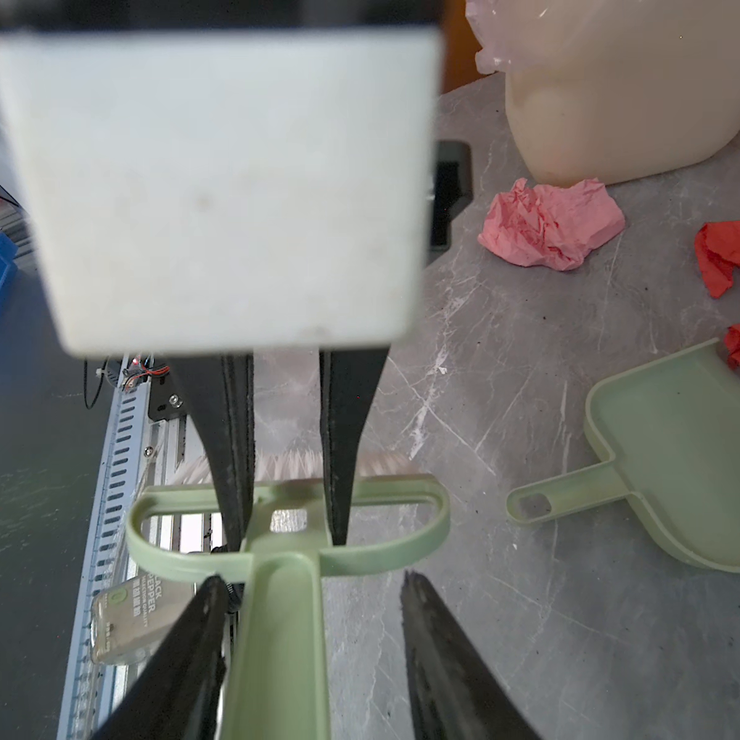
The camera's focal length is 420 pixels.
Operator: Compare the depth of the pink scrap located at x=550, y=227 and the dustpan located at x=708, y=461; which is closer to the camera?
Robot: dustpan
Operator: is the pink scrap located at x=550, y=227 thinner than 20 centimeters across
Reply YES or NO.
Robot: YES
